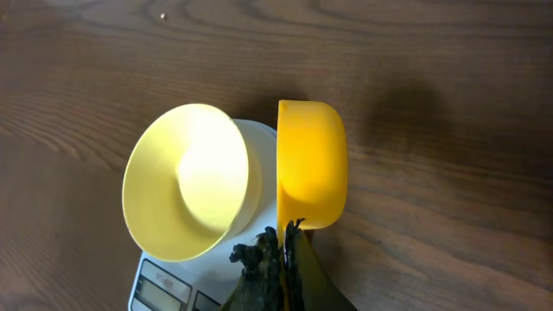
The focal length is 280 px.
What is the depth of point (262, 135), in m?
0.24
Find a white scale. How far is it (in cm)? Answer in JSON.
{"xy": [191, 285], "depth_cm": 25.2}
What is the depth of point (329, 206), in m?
0.12
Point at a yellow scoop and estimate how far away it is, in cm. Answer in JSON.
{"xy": [312, 147], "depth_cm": 12.4}
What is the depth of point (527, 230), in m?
0.18
